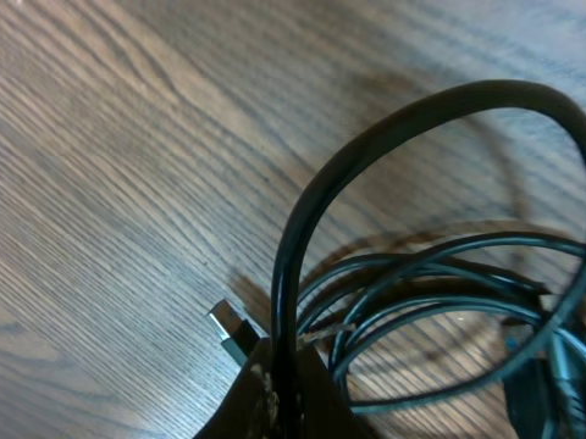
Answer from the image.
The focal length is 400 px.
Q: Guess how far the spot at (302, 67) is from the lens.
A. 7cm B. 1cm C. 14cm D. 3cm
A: C
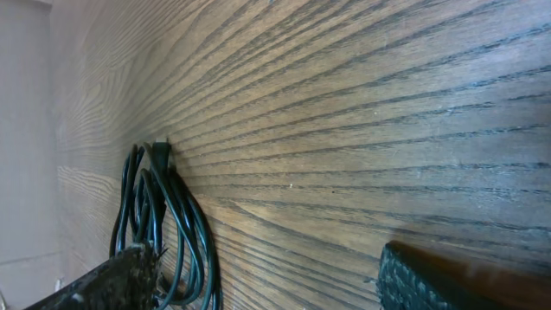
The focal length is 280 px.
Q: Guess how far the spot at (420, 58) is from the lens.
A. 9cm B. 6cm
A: A
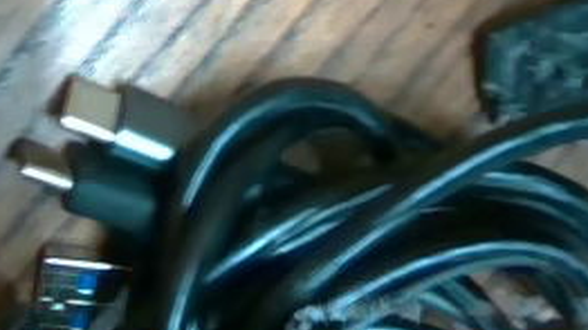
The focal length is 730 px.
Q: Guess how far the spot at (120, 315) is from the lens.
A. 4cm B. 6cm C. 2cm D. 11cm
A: D
